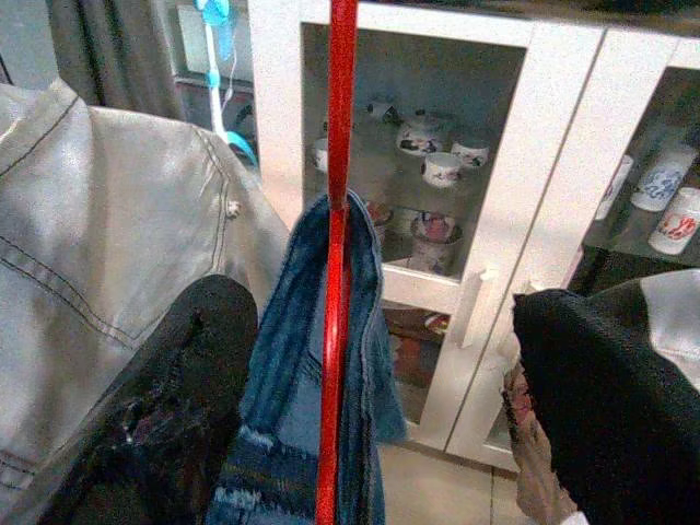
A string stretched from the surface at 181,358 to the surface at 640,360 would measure 7.2 cm.
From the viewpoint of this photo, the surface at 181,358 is 6.9 cm away.
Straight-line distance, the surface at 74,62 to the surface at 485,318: 90.3 cm.
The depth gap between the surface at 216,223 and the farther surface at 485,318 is 35.9 cm.
